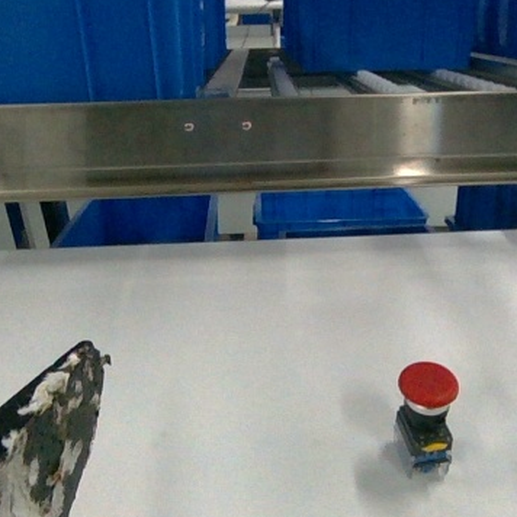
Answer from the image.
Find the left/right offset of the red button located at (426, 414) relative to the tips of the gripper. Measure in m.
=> right 0.071 m
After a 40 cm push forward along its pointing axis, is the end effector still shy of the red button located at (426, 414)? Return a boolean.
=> false
